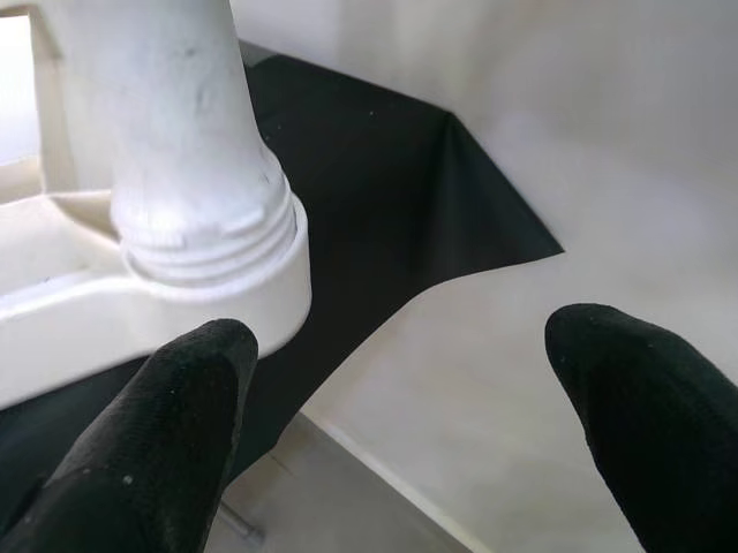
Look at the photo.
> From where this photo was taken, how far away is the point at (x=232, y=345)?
The camera depth at the point at (x=232, y=345) is 9.0cm.
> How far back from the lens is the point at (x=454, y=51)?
The point at (x=454, y=51) is at a depth of 31.1cm.
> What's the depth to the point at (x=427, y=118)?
The distance from the camera to the point at (x=427, y=118) is 34.9cm.
